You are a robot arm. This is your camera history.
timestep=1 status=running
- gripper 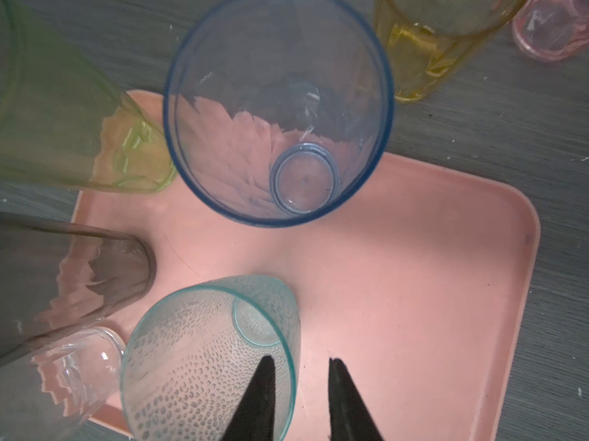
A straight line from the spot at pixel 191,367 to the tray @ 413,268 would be 7.0 in long.
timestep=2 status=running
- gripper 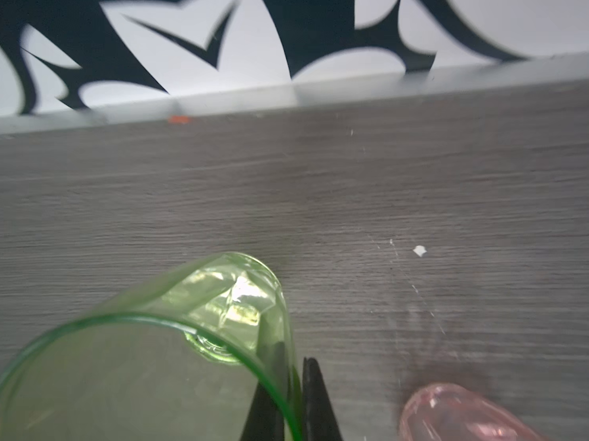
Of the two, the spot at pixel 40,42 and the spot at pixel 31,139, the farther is the spot at pixel 31,139.
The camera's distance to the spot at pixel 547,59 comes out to 8.0 in.
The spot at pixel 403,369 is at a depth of 6.9 in.
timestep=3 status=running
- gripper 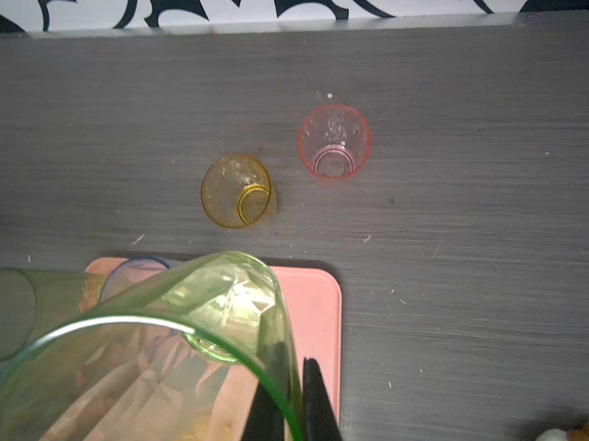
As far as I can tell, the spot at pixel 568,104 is 13.9 in from the camera.
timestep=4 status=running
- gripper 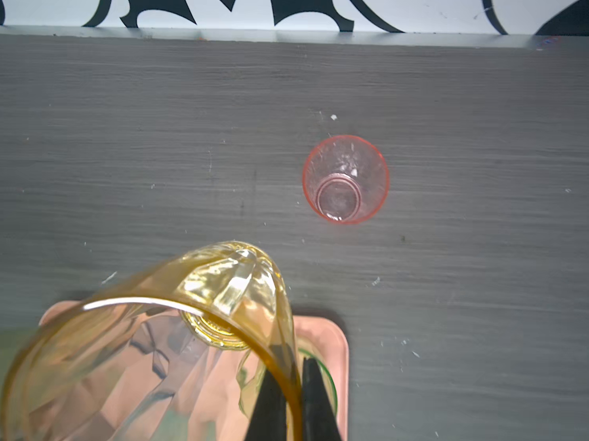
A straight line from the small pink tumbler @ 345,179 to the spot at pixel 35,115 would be 18.0 in long.
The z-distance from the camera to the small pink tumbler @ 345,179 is 13.7 in.
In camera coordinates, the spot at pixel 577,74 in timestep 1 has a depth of 8.3 in.
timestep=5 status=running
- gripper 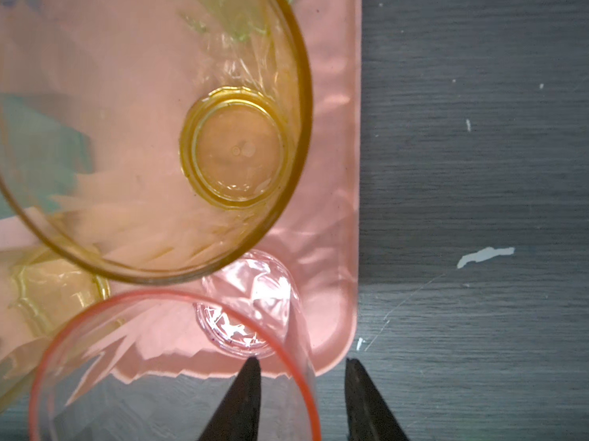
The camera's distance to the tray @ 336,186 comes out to 6.0 in.
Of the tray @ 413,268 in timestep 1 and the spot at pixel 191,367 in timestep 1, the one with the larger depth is the tray @ 413,268 in timestep 1.
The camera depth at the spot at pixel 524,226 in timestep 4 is 12.6 in.
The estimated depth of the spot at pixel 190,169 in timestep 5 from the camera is 6.1 in.
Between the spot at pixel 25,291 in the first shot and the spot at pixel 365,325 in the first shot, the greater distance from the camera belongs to the spot at pixel 365,325 in the first shot.
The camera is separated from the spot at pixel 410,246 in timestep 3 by 14.0 in.
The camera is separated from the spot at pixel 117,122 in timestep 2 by 10.2 in.
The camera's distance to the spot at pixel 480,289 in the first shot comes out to 8.3 in.
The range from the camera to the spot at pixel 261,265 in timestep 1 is 9.2 in.
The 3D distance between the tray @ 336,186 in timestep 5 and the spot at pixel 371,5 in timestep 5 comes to 3.7 in.
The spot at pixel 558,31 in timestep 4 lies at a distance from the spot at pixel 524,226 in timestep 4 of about 11.1 in.
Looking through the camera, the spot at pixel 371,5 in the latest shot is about 5.6 in away.
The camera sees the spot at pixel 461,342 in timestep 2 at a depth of 6.7 in.
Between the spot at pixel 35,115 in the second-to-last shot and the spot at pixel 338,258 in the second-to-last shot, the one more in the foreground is the spot at pixel 338,258 in the second-to-last shot.
